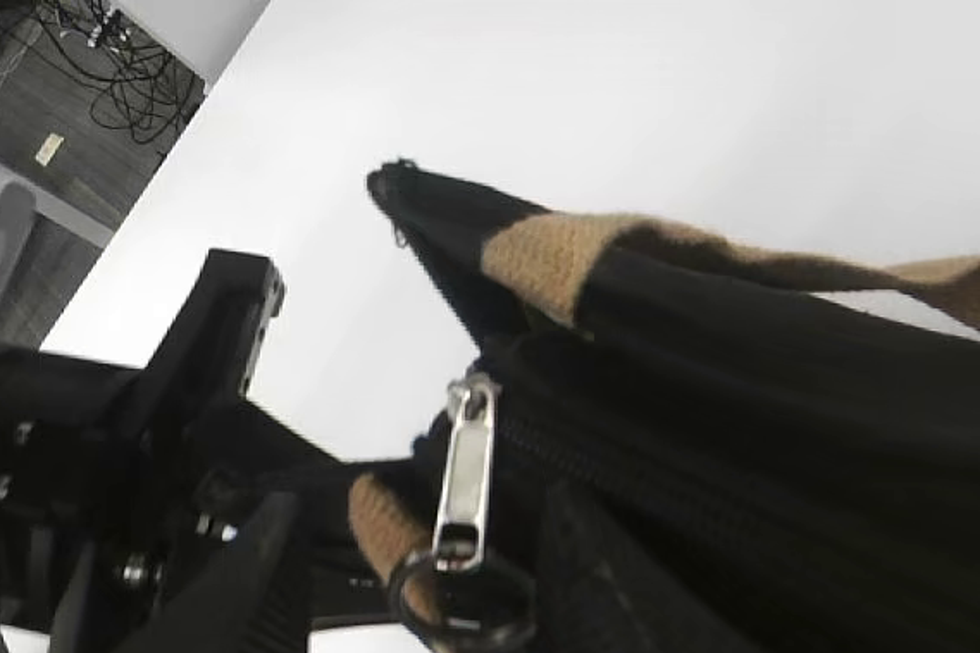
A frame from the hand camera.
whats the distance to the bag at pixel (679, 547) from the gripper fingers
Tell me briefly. Distance from the claw tips to the bag at pixel (679, 547) is estimated at 3.6 cm.
